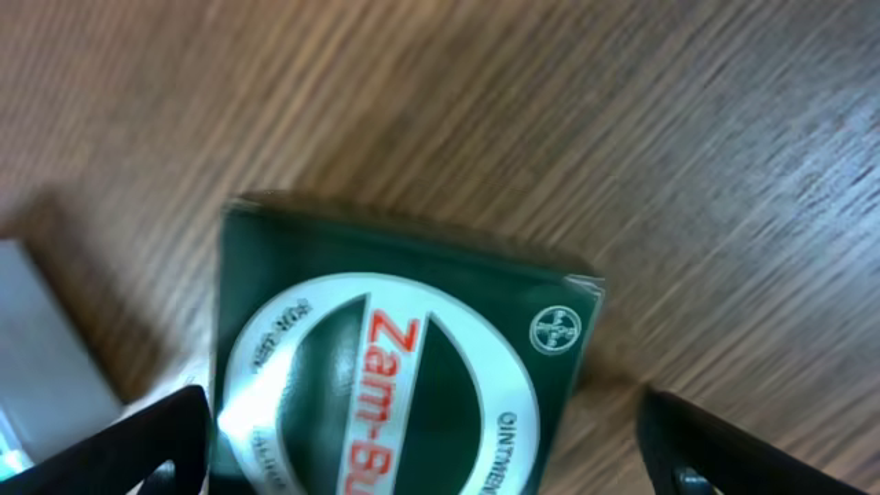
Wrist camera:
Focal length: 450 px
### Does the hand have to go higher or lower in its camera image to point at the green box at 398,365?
Up

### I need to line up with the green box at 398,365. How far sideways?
Left: 6 mm

